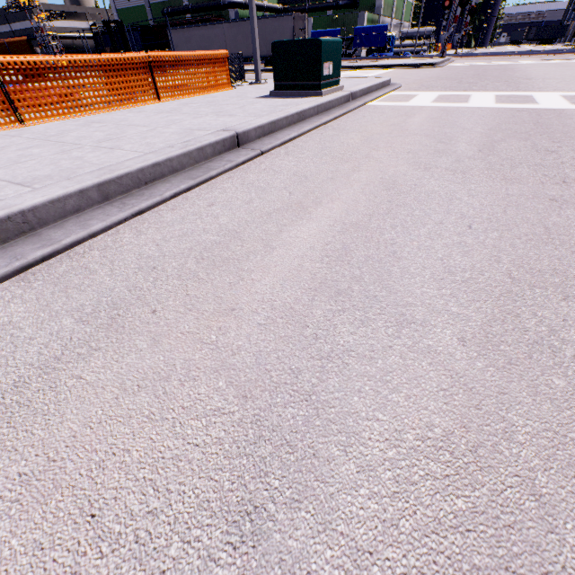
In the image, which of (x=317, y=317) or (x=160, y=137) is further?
(x=160, y=137)

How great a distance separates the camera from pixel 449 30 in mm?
23562

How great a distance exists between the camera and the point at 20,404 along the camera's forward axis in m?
1.22

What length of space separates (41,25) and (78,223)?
286 feet

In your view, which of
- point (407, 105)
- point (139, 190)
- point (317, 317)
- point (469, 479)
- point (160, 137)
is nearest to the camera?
point (469, 479)

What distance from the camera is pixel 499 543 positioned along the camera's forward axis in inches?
32.2

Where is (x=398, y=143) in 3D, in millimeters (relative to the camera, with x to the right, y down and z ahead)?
(1664, -2163, 4312)

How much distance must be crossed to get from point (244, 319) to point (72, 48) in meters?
94.0

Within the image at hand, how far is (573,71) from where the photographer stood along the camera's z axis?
12.4 m

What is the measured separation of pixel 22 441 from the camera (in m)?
1.10

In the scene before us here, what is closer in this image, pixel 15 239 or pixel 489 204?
pixel 15 239

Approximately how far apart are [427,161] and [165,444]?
13.0 ft

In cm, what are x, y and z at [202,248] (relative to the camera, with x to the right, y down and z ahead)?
(-64, -29, 217)

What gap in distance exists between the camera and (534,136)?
14.1 ft

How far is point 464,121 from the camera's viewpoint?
5.31 meters

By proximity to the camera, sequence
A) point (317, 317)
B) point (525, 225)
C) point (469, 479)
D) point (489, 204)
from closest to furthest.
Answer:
point (469, 479), point (317, 317), point (525, 225), point (489, 204)

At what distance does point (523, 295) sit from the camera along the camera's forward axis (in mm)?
1614

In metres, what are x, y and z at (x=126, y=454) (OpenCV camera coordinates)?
(-0.59, 0.61, 1.05)

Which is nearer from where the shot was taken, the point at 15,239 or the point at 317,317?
the point at 317,317

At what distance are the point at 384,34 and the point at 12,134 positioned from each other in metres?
42.3

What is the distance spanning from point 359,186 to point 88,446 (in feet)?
9.70

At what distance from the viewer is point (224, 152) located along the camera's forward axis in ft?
13.1

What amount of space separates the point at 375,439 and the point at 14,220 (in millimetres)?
2887
